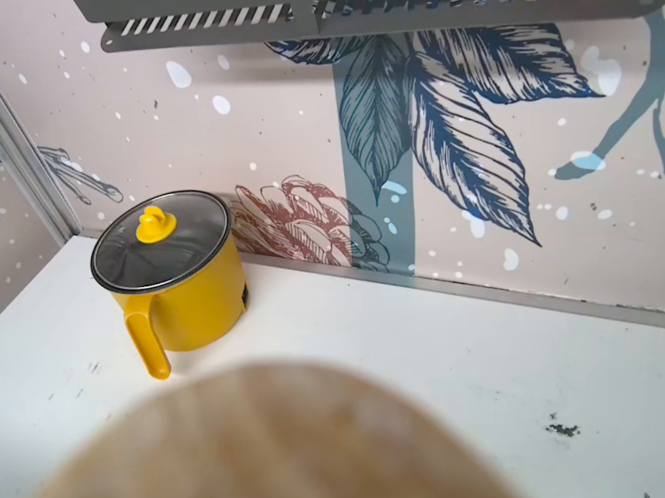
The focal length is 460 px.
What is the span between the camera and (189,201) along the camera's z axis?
0.580m

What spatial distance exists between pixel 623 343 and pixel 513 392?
0.126m

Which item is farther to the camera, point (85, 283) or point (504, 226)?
point (85, 283)

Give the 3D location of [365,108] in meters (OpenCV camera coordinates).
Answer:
(0.032, -0.140, 0.533)

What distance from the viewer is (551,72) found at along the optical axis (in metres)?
0.457

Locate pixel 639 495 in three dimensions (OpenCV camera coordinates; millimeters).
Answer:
(257, 196, 402)

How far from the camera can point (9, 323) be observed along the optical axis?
2.152ft

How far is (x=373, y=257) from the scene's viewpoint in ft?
2.130

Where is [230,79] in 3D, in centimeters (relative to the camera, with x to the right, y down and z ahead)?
(-12.4, -18.3, 56.3)

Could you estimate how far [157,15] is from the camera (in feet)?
1.157

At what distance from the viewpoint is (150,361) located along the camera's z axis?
19.56 inches

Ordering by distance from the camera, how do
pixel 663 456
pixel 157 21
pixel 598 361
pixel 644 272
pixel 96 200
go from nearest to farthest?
pixel 157 21 < pixel 663 456 < pixel 598 361 < pixel 644 272 < pixel 96 200

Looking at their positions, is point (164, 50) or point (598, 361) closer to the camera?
point (598, 361)

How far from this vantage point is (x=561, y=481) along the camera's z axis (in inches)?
16.34

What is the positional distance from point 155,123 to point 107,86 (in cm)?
7.6

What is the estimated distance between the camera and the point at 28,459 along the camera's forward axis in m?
0.486

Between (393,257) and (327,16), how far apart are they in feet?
1.182

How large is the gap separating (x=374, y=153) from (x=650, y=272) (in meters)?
0.319

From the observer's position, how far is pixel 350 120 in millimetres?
547

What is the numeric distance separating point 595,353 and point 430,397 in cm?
17.5

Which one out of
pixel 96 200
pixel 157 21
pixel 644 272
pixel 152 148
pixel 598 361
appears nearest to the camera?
pixel 157 21

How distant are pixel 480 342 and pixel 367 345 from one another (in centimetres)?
12.5

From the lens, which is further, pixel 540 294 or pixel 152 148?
pixel 152 148
